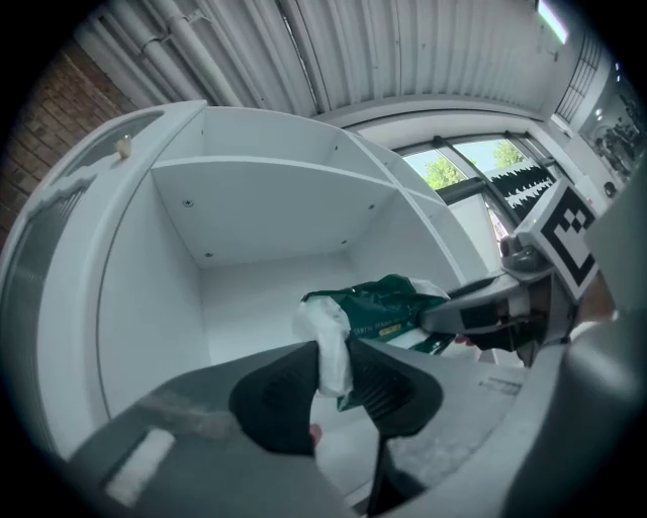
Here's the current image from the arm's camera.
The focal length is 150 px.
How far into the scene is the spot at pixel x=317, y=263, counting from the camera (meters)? That's 0.392 meters.
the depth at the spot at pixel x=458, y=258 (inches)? About 15.4 inches.
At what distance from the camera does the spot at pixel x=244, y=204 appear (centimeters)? Estimated at 19.0 centimeters.
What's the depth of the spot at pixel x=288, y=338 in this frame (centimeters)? Approximately 28.1 centimeters.
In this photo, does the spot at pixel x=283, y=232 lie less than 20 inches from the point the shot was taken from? yes
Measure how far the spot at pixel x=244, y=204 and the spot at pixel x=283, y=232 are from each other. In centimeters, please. Just about 9.6 centimeters.
